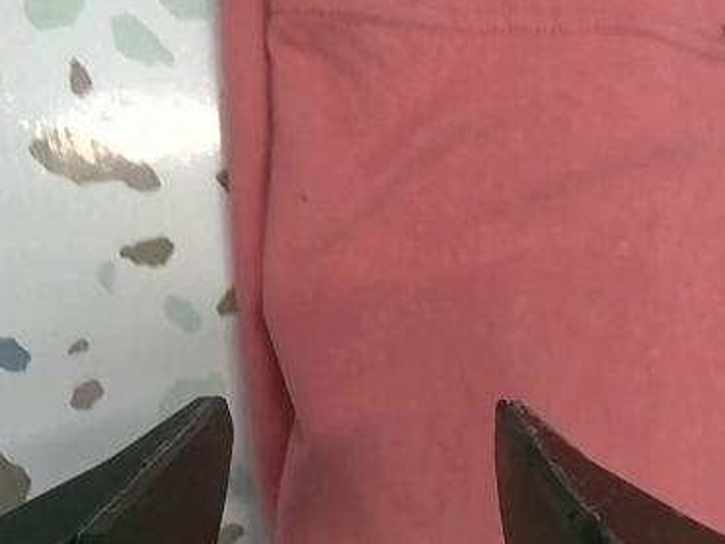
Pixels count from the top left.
The point at (414, 463) has a depth from the camera of two hundred six millimetres.
The point at (36, 361) sits one hundred ninety-two millimetres from the camera.
In the depth comparison of the point at (365, 221) and the point at (661, 0), the closer one is the point at (365, 221).
Relative to the camera, the point at (367, 363) sits at a depth of two hundred six millimetres.
